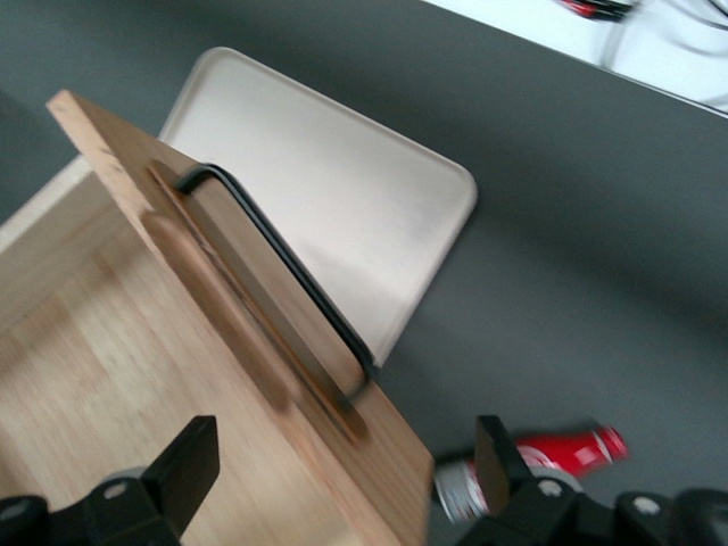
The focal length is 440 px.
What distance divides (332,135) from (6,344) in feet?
1.22

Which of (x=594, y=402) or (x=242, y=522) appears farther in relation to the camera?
(x=594, y=402)

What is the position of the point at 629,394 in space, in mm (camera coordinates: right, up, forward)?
(275, -128, 459)

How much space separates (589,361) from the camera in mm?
467

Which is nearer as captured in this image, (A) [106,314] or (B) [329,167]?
(A) [106,314]

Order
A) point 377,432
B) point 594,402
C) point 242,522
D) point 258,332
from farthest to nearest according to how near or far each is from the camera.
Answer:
point 594,402 > point 242,522 > point 377,432 > point 258,332

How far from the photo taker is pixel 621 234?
463 mm

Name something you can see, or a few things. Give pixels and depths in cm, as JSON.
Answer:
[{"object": "handle", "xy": [292, 265], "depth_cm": 22.6}, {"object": "drawer", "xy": [228, 330], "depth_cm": 19.4}]

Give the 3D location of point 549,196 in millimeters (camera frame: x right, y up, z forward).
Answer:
(197, 85, 477)

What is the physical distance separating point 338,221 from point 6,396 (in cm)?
34.4

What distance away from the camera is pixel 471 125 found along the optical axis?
0.49 metres

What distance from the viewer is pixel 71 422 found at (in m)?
0.33

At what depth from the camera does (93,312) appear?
325mm

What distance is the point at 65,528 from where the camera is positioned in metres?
0.09

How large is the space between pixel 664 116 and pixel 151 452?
57.1 centimetres

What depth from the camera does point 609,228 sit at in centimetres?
46.6

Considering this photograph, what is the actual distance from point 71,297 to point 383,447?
0.857 feet

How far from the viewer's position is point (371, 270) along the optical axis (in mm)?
511
